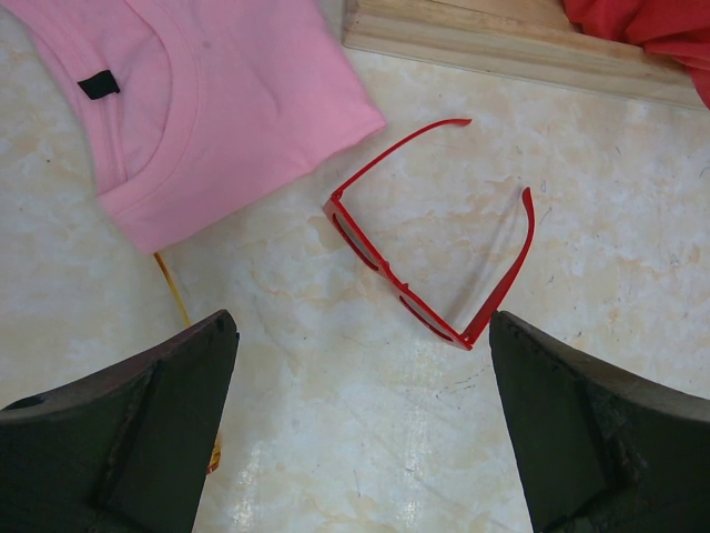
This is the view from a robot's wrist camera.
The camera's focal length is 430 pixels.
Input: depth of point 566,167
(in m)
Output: 0.381m
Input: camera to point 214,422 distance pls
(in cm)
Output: 12.9cm
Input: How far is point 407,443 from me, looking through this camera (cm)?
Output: 32.8cm
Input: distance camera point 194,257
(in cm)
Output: 30.0cm
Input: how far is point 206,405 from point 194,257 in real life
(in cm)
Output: 19.7cm
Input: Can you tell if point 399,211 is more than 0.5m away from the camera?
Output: no
